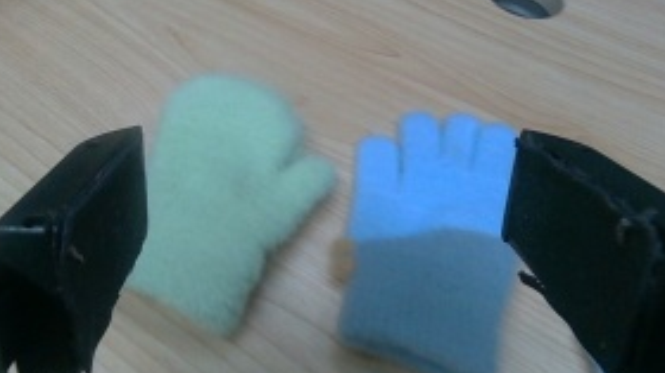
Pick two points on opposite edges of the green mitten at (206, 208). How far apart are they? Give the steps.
True span ≈ 10.2 cm
Edge pixels: (148, 295), (280, 98)
Span in the image = sqrt((280 - 148)^2 + (295 - 98)^2) = 237 px
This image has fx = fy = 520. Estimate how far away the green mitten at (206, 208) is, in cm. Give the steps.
Depth = focal length * true span / span in the image = 520 * 10.2 / 237 = 22.4 cm
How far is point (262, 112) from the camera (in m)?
0.23
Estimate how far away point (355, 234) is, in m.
0.22
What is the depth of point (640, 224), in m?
0.07
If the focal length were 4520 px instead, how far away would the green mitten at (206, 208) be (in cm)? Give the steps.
Depth = focal length * true span / span in the image = 4520 * 10.2 / 237 = 194.5 cm
